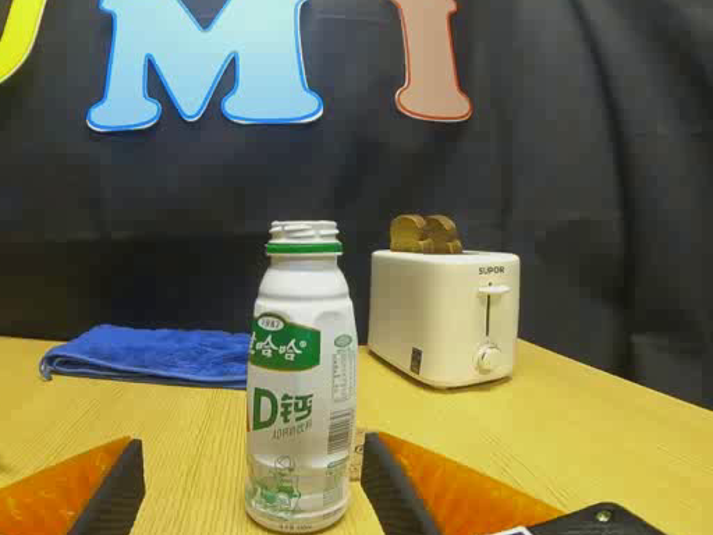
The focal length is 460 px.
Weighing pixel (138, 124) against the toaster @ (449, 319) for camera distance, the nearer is the toaster @ (449, 319).
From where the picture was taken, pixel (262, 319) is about 8.3 inches away.
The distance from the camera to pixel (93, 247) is 22.3 inches.
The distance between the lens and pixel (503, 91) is 27.8 inches.
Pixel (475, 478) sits 4.8 inches from the camera.
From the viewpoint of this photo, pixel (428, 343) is 19.3 inches away.
